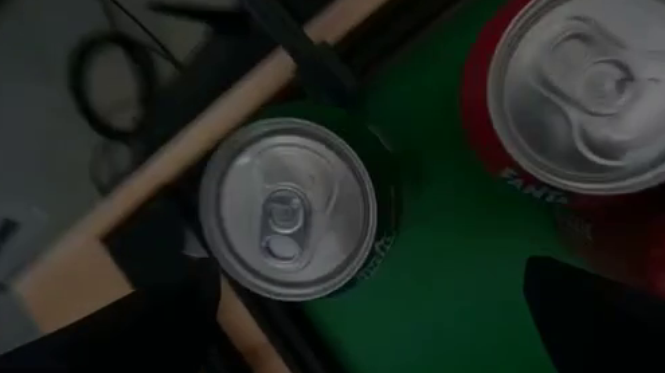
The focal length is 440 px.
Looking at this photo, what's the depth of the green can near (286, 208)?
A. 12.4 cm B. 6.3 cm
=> A
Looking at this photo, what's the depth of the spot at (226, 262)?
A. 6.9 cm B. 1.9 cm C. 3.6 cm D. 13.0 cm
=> D
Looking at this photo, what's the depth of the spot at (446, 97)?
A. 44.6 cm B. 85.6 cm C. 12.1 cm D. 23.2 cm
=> D
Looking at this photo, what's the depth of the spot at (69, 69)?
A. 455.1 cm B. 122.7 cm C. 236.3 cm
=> B
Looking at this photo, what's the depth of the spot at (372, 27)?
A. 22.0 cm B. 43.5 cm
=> A
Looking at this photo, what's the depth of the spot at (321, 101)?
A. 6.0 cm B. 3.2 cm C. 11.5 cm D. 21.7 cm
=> D
